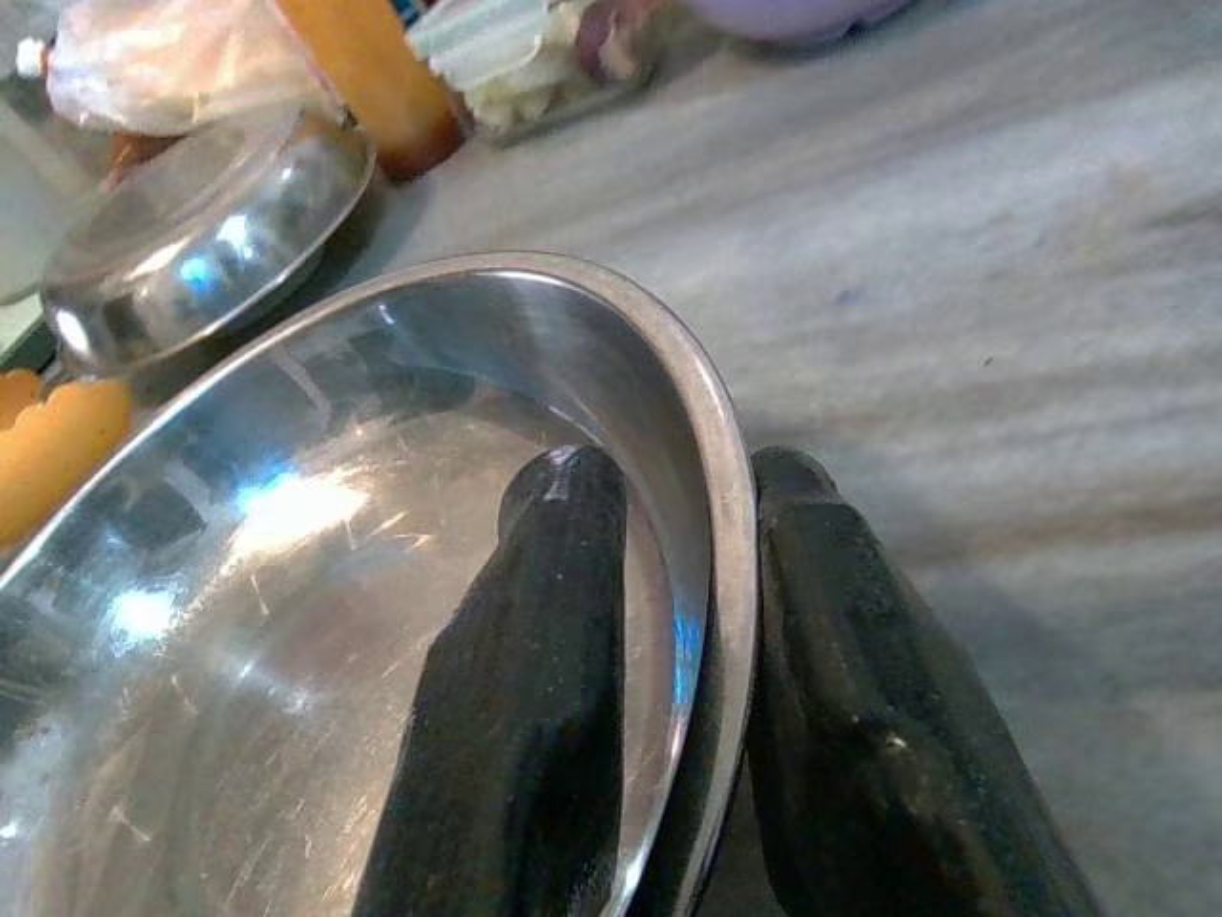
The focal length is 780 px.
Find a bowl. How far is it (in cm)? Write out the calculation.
Location: (218, 224)
Edges: (53, 332), (364, 136)
Span in pixels = √((364 − 53)² + (332 − 136)²) = 368 px
True span ≈ 14.5 cm
Distance from the camera = focal length × true span / span in pixels = 780 × 14.5 / 368 = 30.7 cm
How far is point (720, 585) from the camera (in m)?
0.076
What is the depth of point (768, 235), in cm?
18.4
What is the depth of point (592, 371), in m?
0.141
